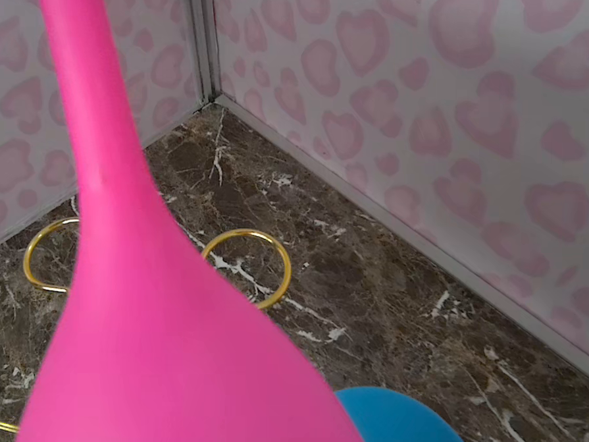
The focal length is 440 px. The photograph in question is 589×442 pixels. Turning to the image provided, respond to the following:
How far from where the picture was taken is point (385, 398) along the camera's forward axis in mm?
191

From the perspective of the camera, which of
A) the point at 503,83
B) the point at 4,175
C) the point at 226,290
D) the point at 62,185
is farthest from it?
the point at 62,185

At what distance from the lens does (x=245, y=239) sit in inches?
24.29

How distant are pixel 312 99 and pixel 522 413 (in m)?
0.442

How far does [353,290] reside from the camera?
0.576 m

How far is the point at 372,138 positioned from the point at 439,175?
0.321ft

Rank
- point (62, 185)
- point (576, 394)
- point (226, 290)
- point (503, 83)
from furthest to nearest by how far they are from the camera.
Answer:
point (62, 185) > point (576, 394) > point (503, 83) > point (226, 290)

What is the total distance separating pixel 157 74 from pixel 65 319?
0.763m

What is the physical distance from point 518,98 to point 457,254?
8.33 inches

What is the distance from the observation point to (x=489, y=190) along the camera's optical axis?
547mm

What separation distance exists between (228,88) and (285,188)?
248 mm

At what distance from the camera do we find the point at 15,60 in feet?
1.828

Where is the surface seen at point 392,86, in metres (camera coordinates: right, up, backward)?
(0.105, 0.143, -0.567)

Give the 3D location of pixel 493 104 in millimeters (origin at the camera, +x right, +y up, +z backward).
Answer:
(186, 103, -498)

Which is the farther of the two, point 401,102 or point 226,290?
point 401,102

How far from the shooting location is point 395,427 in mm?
186

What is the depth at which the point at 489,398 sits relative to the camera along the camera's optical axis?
0.506 metres

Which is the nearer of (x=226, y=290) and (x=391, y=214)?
(x=226, y=290)

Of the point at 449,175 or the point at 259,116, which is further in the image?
the point at 259,116

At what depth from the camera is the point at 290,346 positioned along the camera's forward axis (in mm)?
65

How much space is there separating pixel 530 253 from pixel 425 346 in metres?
0.146

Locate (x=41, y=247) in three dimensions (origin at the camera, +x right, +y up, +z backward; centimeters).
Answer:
(-37.5, -3.5, -59.3)

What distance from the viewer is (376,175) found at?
66.2 cm
